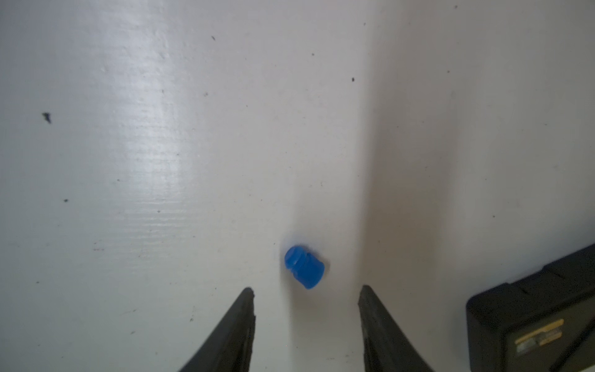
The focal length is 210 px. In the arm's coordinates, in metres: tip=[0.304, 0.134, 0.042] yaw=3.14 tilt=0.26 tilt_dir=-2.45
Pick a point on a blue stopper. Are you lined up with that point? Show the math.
Blue stopper: at (306, 269)
Going straight down, the gripper lands at: (294, 261)
Error right in the image ≈ 0.008 m
Error up in the image ≈ -0.004 m
Image right, in the arm's axes = (cos(yaw), sin(yaw)) = (cos(3.14), sin(3.14)) = (-1.000, 0.002)
Image up, in the arm's axes = (-sin(yaw), cos(yaw)) = (-0.002, -1.000)
Move = error right * image right + error up * image up = 0.008 * (-1.000, 0.002) + (-0.004) * (-0.002, -1.000) = (-0.008, 0.004) m
Goal = tip + move = (0.304, 0.134) + (-0.008, 0.004) = (0.296, 0.138) m
Length of the move = sqrt((-0.008)^2 + 0.004^2) = 0.009 m
Lined up (within 0.02 m)? 0.009 < 0.02, so yes
